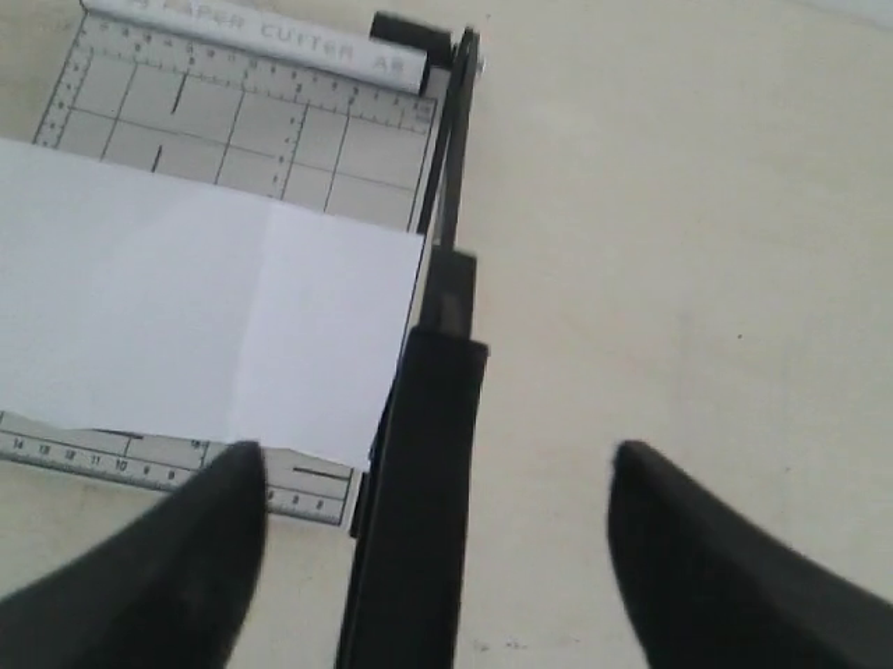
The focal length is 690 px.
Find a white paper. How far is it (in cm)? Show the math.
Pixel: (172, 307)
Endpoints: (158, 434), (213, 187)
Span in pixels = sqrt((213 - 158)^2 + (434 - 187)^2) = 253 px
True span ≈ 11.0 cm
Depth = focal length * true span / span in pixels = 690 * 11.0 / 253 = 30.0 cm
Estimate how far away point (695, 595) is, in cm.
8.8
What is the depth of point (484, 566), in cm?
31.9
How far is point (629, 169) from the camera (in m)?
0.384
